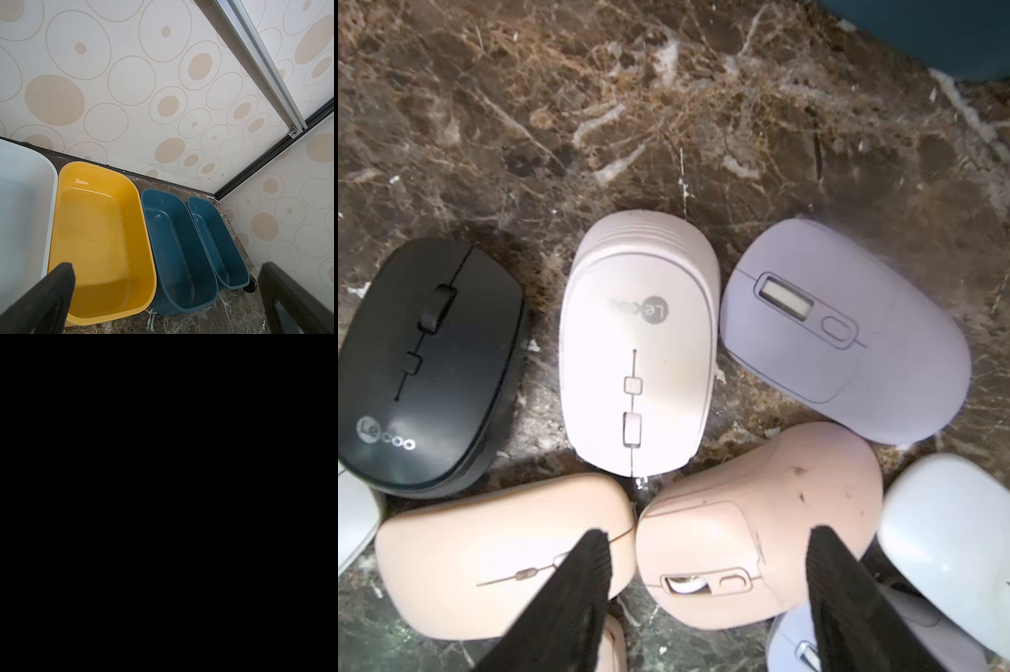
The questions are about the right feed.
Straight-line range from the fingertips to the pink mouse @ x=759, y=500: 5.4 centimetres.
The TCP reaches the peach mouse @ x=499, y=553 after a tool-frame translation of 8.7 centimetres to the left, 5.7 centimetres down and 3.8 centimetres forward.
